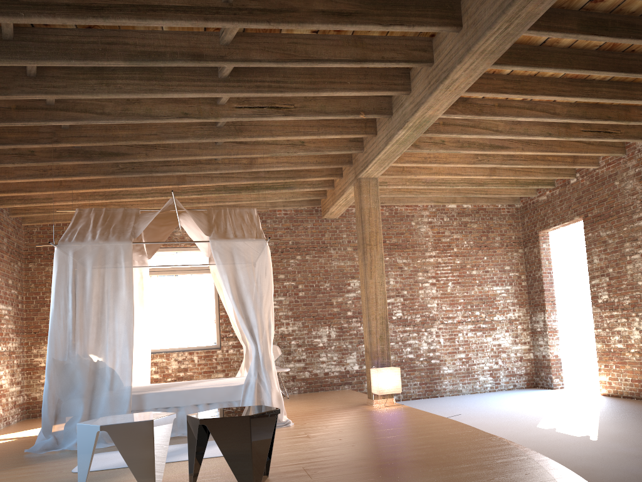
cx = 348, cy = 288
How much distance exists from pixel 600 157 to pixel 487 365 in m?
4.25

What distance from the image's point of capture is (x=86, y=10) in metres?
3.79

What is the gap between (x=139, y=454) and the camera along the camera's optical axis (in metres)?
3.45

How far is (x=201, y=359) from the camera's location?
30.9ft

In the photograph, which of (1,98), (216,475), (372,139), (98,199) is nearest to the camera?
(216,475)

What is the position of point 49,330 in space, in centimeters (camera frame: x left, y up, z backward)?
(303, -42, -562)

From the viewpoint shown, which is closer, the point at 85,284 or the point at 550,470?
the point at 550,470

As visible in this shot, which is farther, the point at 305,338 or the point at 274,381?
the point at 305,338

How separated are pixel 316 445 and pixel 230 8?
3569 mm

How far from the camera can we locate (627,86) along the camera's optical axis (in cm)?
633

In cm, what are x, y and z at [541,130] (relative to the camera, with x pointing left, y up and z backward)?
(-256, 210, -736)

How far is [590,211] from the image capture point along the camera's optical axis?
9.20 metres

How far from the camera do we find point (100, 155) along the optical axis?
21.4 ft

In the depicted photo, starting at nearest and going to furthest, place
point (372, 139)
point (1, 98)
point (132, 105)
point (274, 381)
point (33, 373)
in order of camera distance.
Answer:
1. point (1, 98)
2. point (132, 105)
3. point (274, 381)
4. point (372, 139)
5. point (33, 373)

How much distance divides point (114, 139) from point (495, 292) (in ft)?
24.8

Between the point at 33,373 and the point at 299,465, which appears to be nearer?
the point at 299,465

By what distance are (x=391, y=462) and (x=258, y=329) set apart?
2.72 m

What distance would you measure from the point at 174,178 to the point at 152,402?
3408 mm

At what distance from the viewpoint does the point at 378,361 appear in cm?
747

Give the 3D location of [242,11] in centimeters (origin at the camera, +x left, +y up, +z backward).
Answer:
(78, 204, -406)

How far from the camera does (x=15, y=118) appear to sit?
5232 mm

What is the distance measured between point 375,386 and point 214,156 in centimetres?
355

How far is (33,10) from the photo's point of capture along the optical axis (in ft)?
12.2
